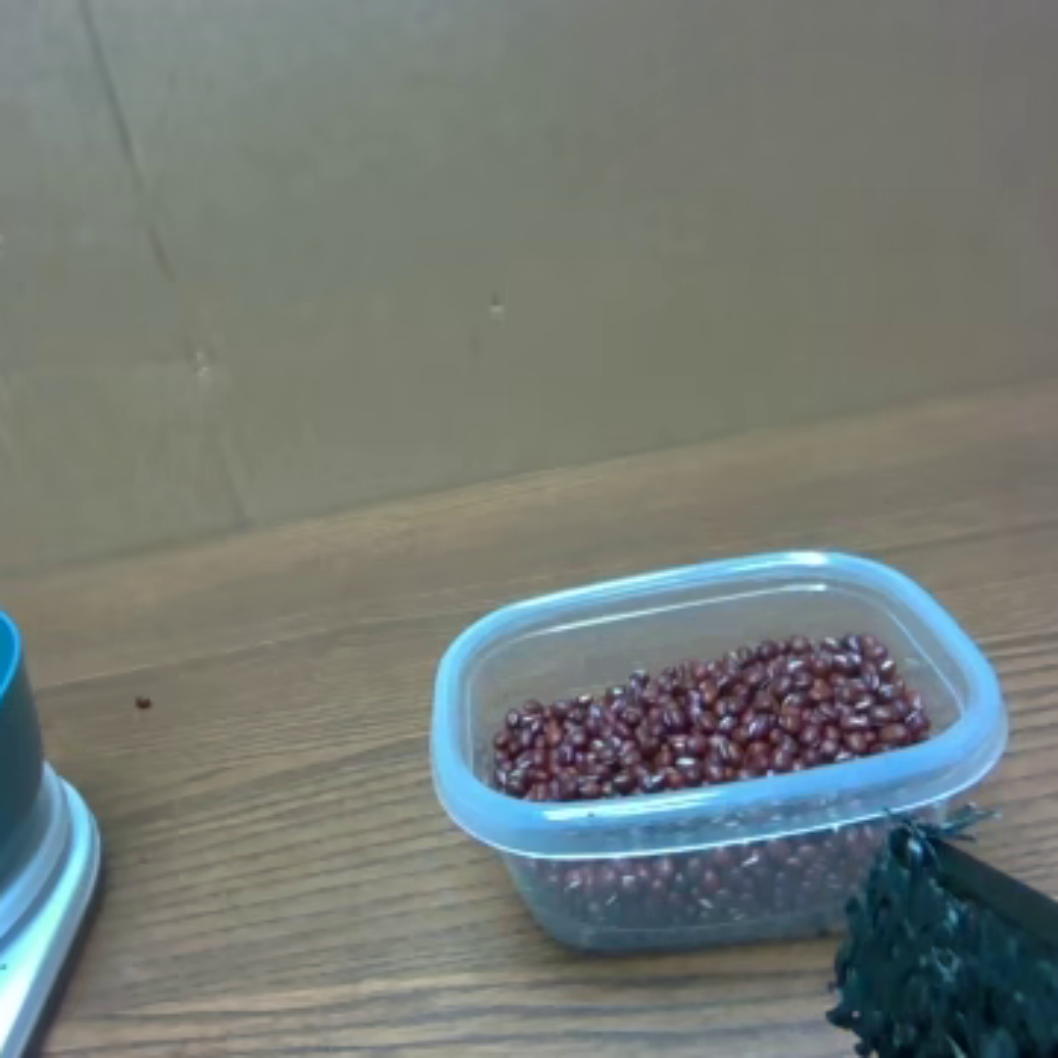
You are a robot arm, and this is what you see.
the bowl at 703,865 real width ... 15.0 centimeters
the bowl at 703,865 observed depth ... 25.4 centimeters
